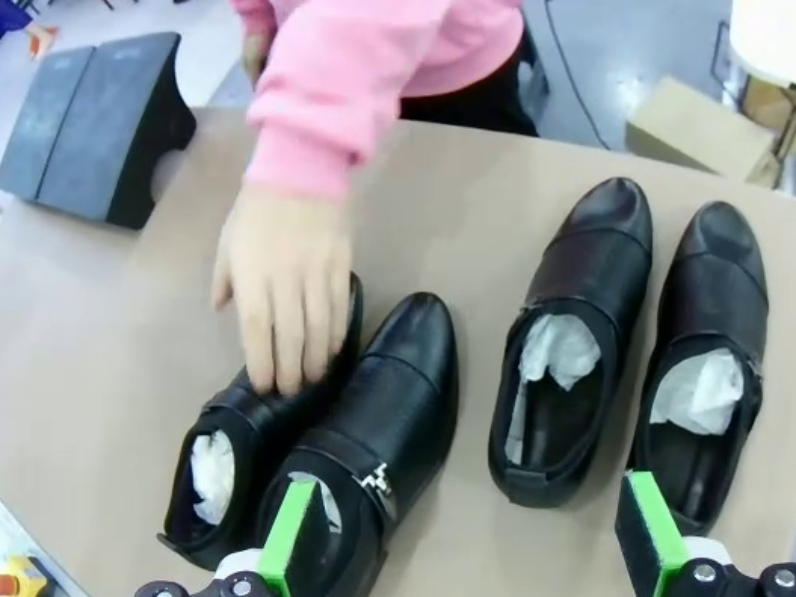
From the image, the width of the black shoe located at column 595, row 265 is estimated at 0.076 m.
Comparing the black shoe located at column 595, row 265 and the cardboard box located at column 680, row 126, the more distant object is the cardboard box.
A string stretched from the cardboard box located at column 680, row 126 to the black shoe located at column 595, row 265 would measure 1.081 m.
